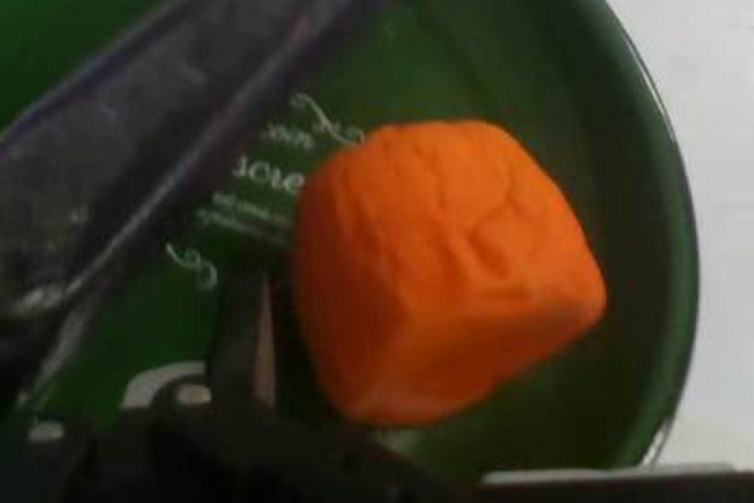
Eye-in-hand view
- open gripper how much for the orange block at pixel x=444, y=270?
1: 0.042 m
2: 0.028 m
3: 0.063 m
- 3
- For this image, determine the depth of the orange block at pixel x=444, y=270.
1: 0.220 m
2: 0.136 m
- 1
